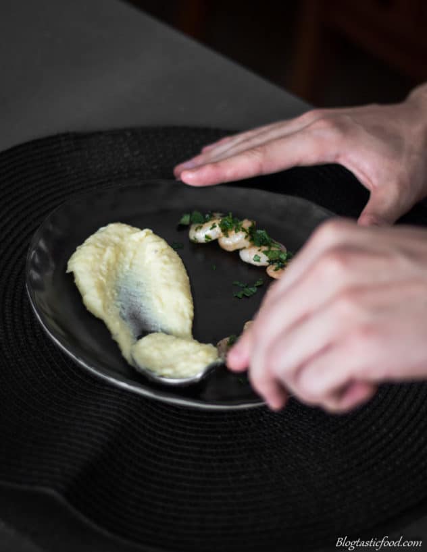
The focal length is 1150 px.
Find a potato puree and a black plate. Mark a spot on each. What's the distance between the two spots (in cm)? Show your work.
Potato puree: pixel (140, 297), depth ≈ 92.0 cm
Black plate: pixel (194, 256), depth ≈ 96.0 cm
Difference across the image ≈ 5.4 cm
Depth difference = 96.0 − 92.0 = 4.0 cm
Distance = √(difference across the image² + depth difference²) = √(5.4² + 4.0²) = 6.7 cm
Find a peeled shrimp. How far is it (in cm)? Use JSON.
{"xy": [259, 254], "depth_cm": 95.1}
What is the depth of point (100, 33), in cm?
123.2
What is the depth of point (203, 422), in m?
0.839
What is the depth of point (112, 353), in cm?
85.0
